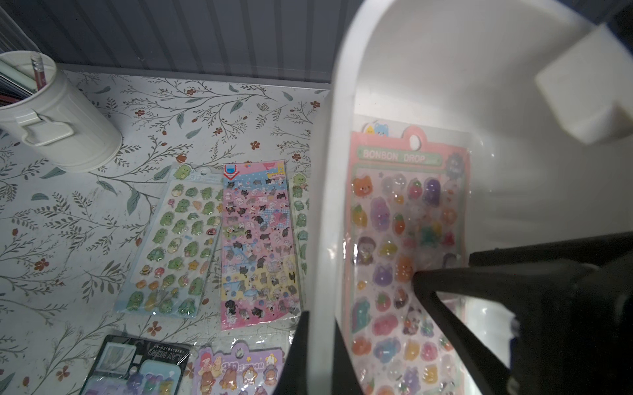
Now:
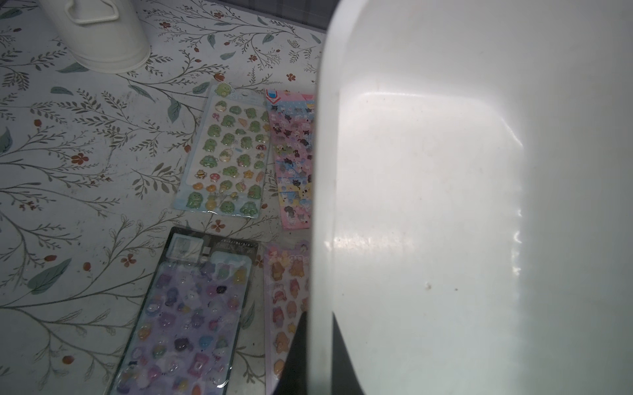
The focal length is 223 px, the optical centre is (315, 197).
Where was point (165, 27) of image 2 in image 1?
[139, 115]
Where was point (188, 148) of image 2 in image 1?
[139, 241]
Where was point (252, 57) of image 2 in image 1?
[217, 130]
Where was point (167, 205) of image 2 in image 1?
[109, 308]
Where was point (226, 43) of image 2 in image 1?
[194, 120]
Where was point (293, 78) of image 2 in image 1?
[257, 146]
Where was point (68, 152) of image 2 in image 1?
[33, 258]
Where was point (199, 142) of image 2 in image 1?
[150, 233]
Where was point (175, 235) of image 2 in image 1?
[108, 344]
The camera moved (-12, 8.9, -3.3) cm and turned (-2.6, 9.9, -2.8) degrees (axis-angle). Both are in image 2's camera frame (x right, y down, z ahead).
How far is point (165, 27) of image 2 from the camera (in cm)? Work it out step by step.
In image 1: (139, 115)
Lens distortion: small, but non-square pixels can throw off triangulation
Depth by eye ≈ 35.5 cm
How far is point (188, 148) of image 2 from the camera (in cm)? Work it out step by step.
In image 1: (139, 241)
Lens distortion: small
Without the rotation = (139, 241) rotated by (2.6, -9.9, 2.8) degrees = (65, 226)
Parallax in x = 65 - 188 = -123 px
Pixels from centre = 65 - 315 = -250 px
Depth = (focal length * move right - pixels from centre * move ahead) / parallax = (223 * (-12) - (-250) * (-3.3)) / (-123) = (-2676 - 825) / (-123) = -3501 / (-123) = 28.5 cm
